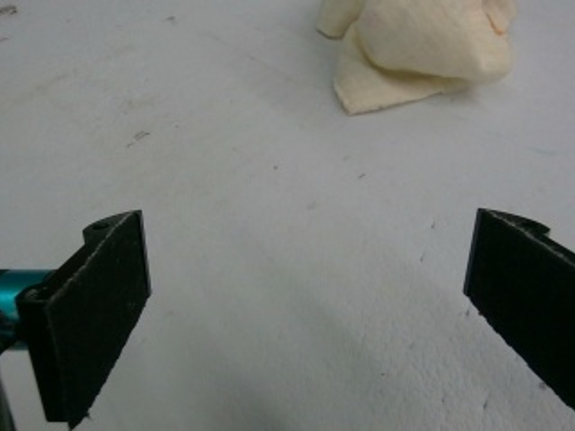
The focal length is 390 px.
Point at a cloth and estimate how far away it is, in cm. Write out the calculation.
Position in the image: (424, 45)
Edge pixels: (338, 57), (509, 57)
Size in the image = 509 - 338 = 171 px
Real size ≈ 9.4 cm
Depth = focal length · real size / size in the image = 390 · 9.4 / 171 = 21.4 cm
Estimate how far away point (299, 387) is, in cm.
13.6
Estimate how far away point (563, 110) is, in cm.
22.1
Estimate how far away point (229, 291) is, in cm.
16.0
